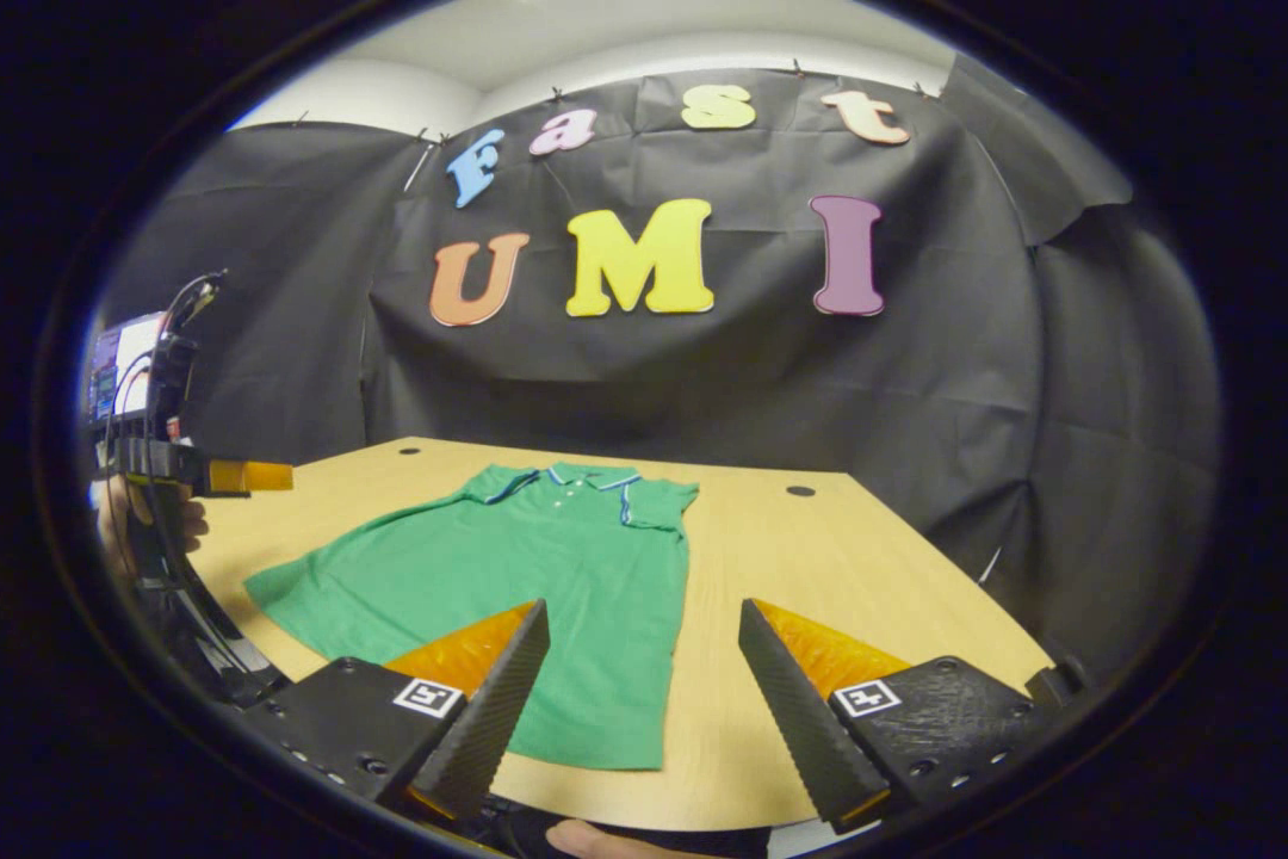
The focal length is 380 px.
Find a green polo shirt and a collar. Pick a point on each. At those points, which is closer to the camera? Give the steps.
Green polo shirt: at (565, 532), depth ~ 46.6 cm
Collar: at (608, 479), depth ~ 66.4 cm
Compare the depths: 46.6 < 66.4
Answer: green polo shirt
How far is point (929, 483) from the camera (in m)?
0.616
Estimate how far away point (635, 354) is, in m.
0.816
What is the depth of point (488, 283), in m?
0.883
